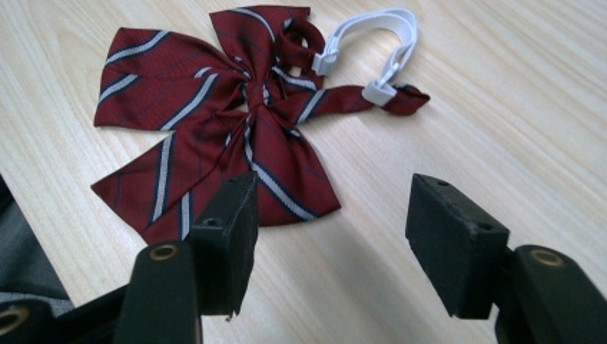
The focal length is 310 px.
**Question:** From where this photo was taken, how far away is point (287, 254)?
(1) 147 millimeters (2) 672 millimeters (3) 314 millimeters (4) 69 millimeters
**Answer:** 1

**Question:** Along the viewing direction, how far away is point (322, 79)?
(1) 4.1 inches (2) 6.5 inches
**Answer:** 2

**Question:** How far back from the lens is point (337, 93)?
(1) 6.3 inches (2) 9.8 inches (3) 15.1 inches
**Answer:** 1

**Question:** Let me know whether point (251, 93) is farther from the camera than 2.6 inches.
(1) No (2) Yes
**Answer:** 2

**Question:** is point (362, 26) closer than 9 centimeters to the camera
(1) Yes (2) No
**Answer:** 2

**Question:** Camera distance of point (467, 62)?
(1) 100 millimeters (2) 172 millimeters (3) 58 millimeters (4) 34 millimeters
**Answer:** 2

